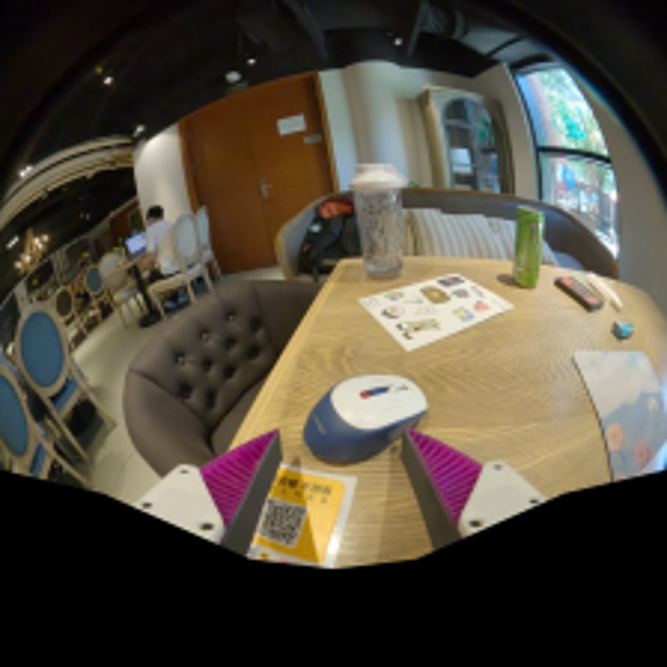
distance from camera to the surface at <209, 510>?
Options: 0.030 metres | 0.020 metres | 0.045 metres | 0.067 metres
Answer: 0.067 metres
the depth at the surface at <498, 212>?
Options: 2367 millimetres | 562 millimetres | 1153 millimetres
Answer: 1153 millimetres
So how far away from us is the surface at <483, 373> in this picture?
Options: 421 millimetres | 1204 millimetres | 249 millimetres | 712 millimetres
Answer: 249 millimetres
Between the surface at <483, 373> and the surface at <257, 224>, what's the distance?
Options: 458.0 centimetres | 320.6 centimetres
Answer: 320.6 centimetres
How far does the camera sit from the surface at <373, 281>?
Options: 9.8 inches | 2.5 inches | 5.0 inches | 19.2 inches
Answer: 19.2 inches
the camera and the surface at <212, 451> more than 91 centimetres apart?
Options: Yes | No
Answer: No
